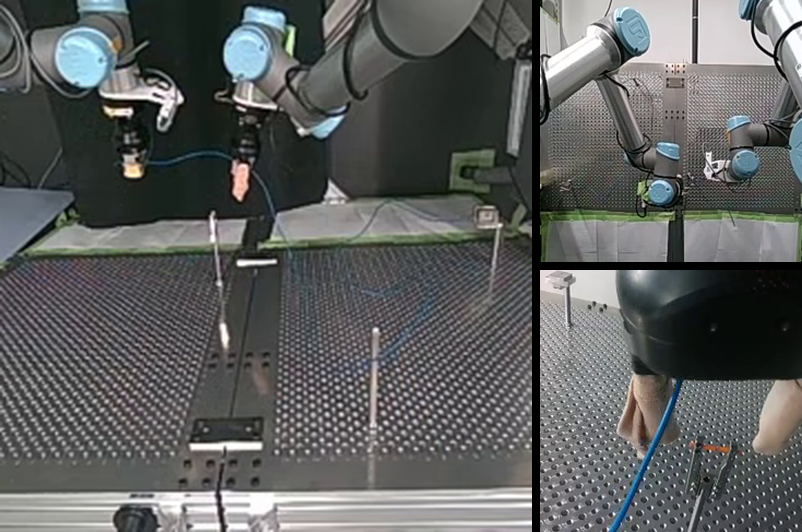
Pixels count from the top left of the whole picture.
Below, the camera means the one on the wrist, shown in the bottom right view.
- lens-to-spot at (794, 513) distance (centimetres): 41.7
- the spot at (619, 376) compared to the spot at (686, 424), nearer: spot at (686, 424)
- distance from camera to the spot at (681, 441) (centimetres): 50.0
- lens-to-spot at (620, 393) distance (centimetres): 58.2
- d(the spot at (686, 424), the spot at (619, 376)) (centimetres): 17.2
